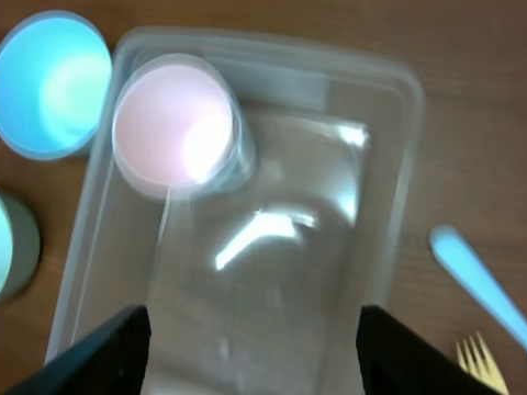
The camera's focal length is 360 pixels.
Query: The blue cup seen at (48, 86): how far in front of the fingers, along the direction the hand points? Answer in centimeters.
Result: 28.2
Query: Could you work out how far sideways the hand needs to shift to line up with the blue cup seen at (48, 86)? Answer in centimeters. Count right as positive.
Result: -19.4
